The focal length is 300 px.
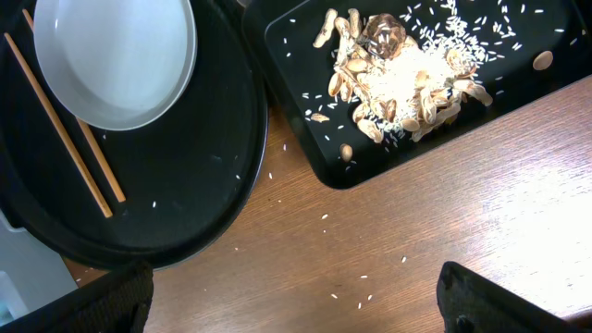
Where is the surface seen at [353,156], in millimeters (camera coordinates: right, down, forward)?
(60, -9, 301)

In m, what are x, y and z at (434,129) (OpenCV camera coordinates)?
(0.132, -0.034, 0.280)

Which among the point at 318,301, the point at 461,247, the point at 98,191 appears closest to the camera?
the point at 461,247

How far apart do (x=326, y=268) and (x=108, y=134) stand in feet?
0.950

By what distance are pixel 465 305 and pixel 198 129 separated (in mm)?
296

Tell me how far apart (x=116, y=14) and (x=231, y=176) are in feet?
0.712

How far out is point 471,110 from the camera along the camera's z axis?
0.902 ft

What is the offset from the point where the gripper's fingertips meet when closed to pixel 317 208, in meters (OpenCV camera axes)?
(0.026, 0.010, 0.222)

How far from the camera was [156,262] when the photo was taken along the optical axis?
0.345m

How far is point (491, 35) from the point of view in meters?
0.267

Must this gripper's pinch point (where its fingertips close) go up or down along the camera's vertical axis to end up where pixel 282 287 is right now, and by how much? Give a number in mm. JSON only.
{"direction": "down", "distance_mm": 101}

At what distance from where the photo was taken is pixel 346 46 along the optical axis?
11.21 inches

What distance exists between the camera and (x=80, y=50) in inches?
13.25

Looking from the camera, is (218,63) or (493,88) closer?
(493,88)

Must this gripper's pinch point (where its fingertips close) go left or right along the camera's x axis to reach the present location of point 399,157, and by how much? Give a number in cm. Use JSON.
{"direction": "right", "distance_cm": 10.0}

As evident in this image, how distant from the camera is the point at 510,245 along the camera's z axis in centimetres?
29.0

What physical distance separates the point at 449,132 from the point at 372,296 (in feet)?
0.608

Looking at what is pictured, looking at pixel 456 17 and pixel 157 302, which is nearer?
pixel 456 17

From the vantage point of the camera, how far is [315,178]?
1.028 feet

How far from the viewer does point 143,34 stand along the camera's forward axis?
32.1cm

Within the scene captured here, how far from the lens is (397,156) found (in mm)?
289

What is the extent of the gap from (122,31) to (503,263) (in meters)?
0.463

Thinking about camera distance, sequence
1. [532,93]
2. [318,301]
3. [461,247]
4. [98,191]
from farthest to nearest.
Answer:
1. [98,191]
2. [318,301]
3. [461,247]
4. [532,93]

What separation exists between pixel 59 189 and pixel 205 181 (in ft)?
0.639

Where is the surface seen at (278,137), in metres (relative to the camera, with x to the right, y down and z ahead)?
(-0.015, -0.029, 0.313)

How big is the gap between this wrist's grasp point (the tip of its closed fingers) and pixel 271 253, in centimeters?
24.8

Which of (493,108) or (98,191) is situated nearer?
(493,108)
